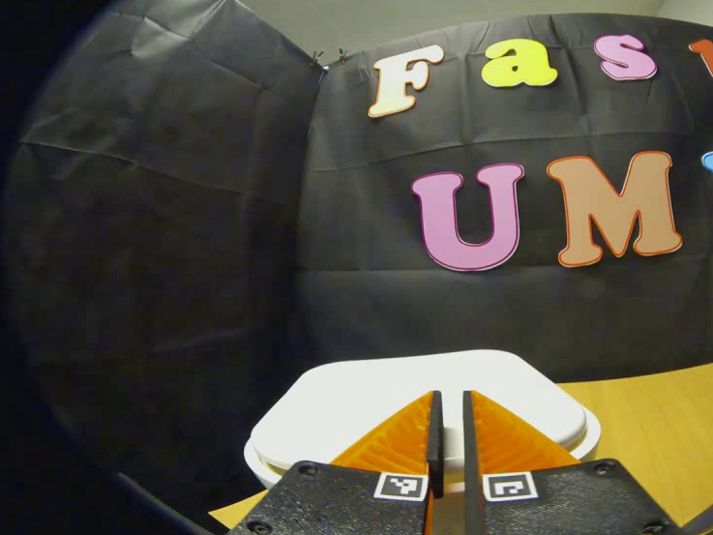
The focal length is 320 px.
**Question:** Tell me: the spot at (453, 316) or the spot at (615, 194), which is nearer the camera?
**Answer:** spot at (615, 194)

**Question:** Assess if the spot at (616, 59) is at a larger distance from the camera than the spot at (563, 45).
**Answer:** No

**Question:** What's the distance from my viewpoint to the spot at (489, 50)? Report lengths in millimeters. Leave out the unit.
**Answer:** 667

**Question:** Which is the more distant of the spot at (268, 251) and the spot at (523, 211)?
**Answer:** spot at (268, 251)

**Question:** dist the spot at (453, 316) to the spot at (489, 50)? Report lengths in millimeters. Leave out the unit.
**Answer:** 943

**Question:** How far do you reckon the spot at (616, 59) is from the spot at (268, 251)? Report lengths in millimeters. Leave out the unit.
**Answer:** 1211

